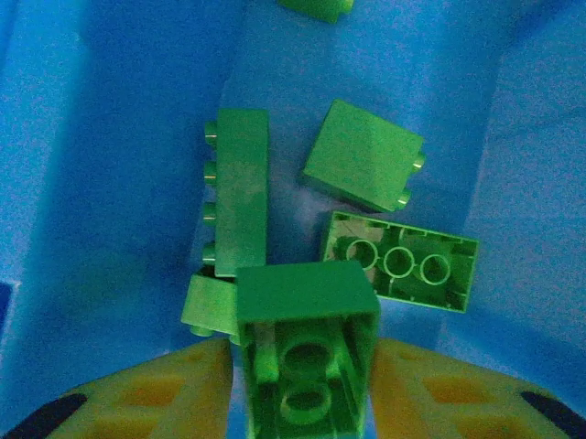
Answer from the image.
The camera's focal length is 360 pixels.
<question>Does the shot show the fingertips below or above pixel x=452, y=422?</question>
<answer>above</answer>
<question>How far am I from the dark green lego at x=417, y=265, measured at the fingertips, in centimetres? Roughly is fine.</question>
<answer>8 cm</answer>
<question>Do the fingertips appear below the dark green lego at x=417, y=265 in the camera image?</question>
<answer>yes</answer>
